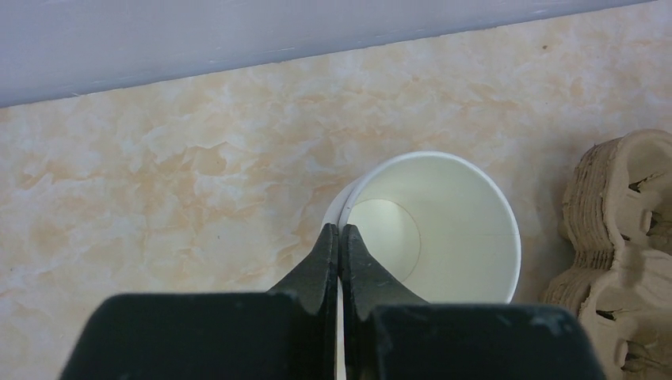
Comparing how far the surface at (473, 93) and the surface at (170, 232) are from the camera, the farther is the surface at (473, 93).
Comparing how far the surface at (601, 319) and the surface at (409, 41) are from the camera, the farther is the surface at (409, 41).
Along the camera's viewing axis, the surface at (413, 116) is thirty-two centimetres out.
